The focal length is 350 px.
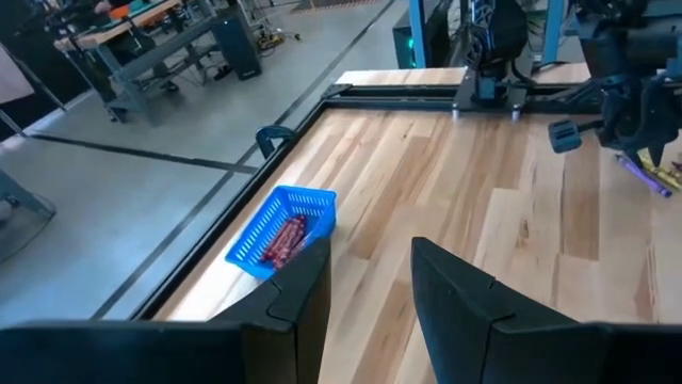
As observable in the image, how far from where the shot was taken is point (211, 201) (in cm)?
217.6

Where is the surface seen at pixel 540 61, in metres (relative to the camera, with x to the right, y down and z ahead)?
(0.408, -0.275, 0.706)

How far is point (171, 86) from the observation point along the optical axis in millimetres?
3698

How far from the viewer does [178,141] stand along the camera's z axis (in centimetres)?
295.0

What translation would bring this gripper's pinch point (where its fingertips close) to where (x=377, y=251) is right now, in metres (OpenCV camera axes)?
(0.039, 0.061, 0.382)

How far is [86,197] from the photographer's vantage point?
8.667ft

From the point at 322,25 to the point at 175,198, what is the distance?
304.1 cm

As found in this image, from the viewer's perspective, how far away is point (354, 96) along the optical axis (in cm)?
83.6

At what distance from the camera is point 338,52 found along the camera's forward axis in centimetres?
348.0

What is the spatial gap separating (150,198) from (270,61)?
84.03 inches

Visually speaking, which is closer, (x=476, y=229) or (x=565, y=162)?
(x=476, y=229)

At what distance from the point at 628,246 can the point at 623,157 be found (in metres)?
0.160

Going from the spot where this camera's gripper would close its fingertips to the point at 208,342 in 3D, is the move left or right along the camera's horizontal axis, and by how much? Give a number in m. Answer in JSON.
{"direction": "left", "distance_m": 0.023}

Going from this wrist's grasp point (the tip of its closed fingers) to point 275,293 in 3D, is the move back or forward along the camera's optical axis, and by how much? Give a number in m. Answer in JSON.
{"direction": "back", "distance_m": 0.041}

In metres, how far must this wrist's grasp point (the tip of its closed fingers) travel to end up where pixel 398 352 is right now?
0.319

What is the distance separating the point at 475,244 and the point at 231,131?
265.8 cm

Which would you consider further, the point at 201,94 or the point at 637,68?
the point at 201,94

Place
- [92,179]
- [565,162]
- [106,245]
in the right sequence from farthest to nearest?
[92,179]
[106,245]
[565,162]

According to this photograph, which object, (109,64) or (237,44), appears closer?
(109,64)

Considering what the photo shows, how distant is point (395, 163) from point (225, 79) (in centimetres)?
363.2

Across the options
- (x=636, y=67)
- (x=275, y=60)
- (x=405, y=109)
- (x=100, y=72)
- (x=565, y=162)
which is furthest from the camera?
(x=275, y=60)

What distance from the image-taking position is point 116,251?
206.7cm

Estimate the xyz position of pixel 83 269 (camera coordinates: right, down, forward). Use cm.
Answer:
(-153.4, 44.0, 202.0)

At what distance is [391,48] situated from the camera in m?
3.201

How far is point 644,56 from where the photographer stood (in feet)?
1.107

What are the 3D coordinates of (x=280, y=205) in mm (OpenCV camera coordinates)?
(-102, 17, 568)

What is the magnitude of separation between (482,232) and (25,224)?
11.022 ft
